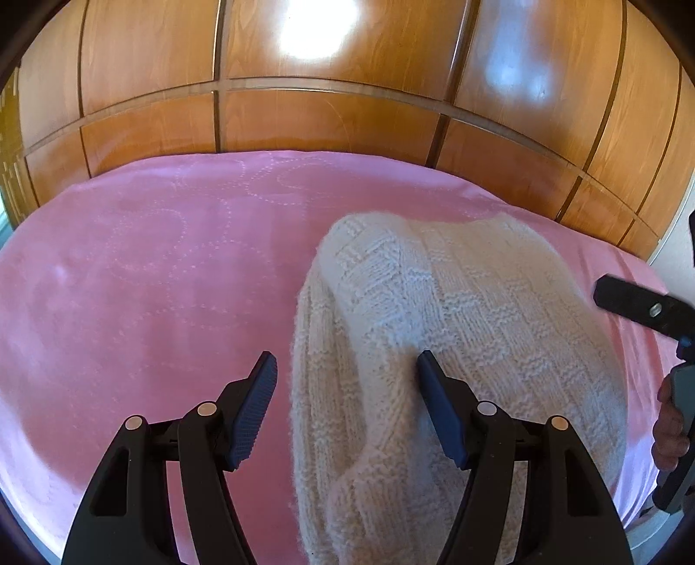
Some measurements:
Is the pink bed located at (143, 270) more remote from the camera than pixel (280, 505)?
Yes.
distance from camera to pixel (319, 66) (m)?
Pixel (319, 66) sits about 0.315 m away.
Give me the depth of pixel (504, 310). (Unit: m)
Estimated at 0.143 m.
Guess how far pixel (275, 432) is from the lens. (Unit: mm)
About 123 mm from the camera.
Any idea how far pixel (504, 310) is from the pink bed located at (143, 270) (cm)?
Around 28.5 cm, point to point.
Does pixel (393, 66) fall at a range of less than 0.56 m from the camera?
Yes.
